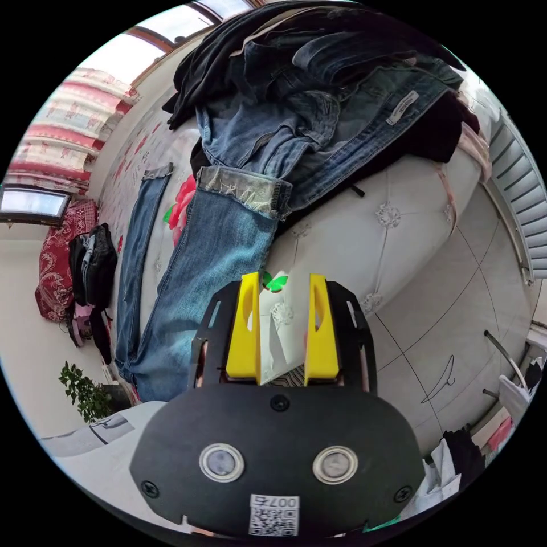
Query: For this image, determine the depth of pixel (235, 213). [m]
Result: 0.278 m
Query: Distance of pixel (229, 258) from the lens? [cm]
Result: 29.5 cm
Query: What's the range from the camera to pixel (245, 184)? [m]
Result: 0.239 m
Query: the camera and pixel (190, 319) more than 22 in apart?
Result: No
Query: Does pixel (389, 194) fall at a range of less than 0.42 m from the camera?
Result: Yes
